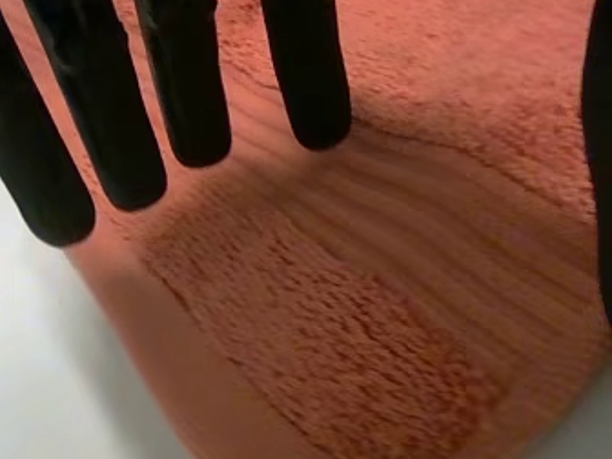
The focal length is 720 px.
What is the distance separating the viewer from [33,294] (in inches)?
8.17

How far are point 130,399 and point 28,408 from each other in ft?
0.11

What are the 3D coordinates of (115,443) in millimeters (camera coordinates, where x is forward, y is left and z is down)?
(143, 39, 44)

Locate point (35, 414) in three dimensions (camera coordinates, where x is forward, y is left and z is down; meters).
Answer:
(0.163, 0.064, 0.043)

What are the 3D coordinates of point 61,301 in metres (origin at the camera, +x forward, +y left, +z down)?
(0.196, 0.068, 0.020)

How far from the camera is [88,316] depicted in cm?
18.3

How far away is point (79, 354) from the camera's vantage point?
17.2 centimetres

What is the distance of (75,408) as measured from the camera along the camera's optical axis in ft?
0.52

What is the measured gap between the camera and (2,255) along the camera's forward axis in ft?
0.78

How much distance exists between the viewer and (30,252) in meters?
0.23

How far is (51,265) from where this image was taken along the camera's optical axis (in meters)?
0.21

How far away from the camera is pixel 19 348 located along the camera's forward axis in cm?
18.9

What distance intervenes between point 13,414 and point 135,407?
0.04 m

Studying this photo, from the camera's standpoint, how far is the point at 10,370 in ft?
0.60
